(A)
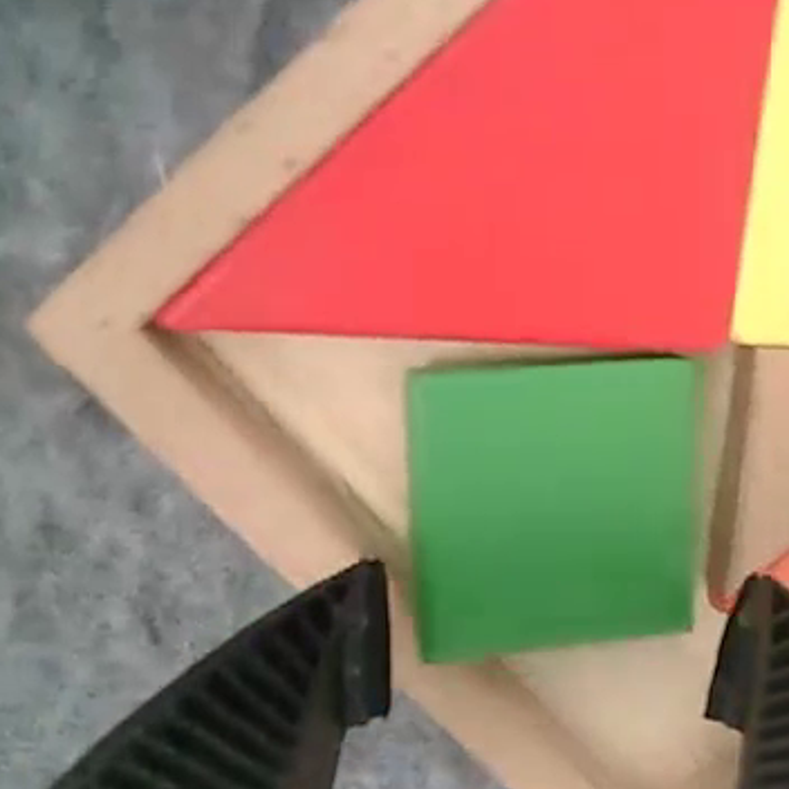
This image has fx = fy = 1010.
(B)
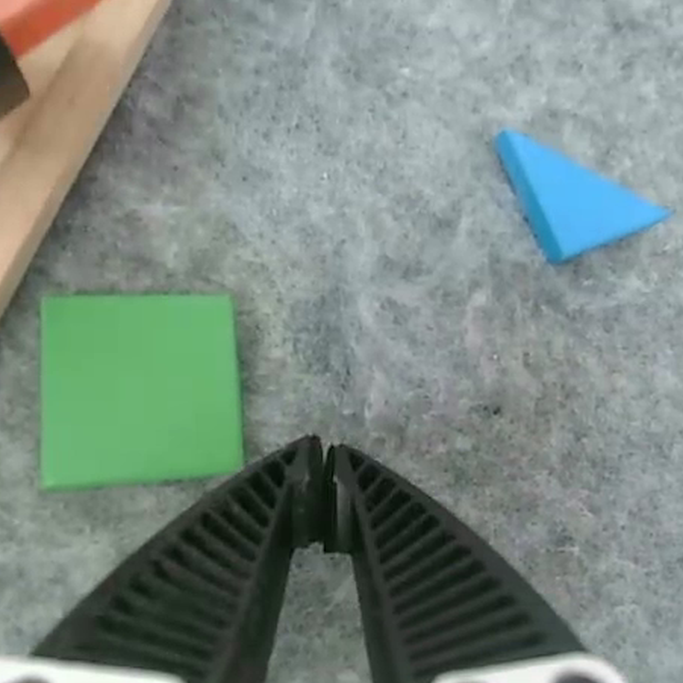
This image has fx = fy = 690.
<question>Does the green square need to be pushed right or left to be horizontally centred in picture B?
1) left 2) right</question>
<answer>2</answer>
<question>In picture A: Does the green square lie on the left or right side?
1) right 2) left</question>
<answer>1</answer>
